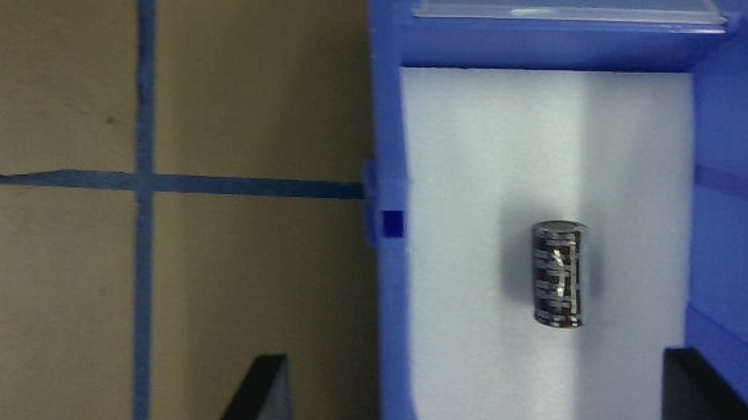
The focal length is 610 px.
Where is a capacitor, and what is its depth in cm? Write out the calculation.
Position in the image: (559, 276)
Edge pixels: (559, 221), (559, 326)
Size in the image = 326 - 221 = 105 px
Real size ≈ 5.7 cm
Distance = focal length * real size / size in the image = 610 * 5.7 / 105 = 33.1 cm
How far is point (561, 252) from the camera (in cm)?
32.4
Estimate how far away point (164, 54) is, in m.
0.338
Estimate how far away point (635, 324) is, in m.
0.358
